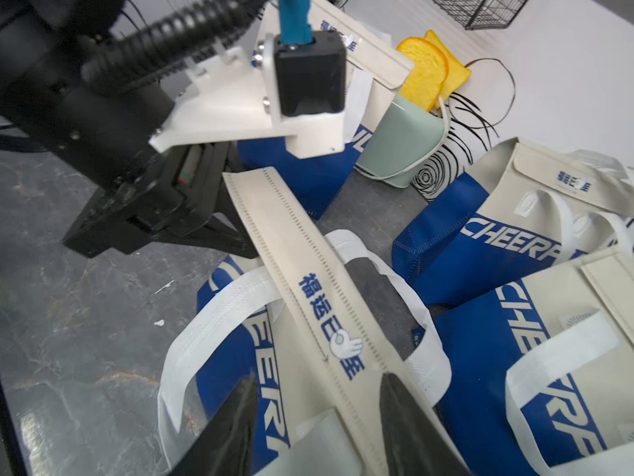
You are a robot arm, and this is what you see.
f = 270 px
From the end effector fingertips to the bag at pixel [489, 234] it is 330mm.
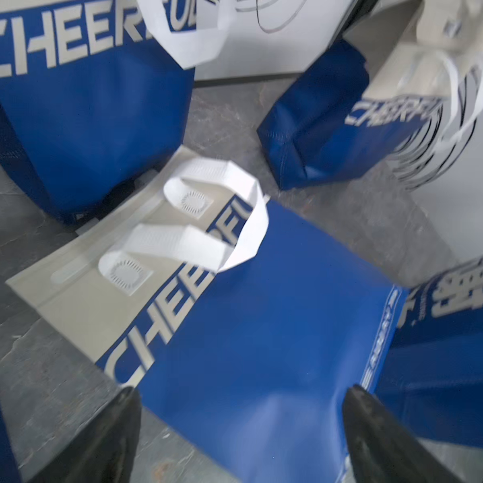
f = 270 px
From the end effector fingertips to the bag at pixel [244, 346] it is 98mm.
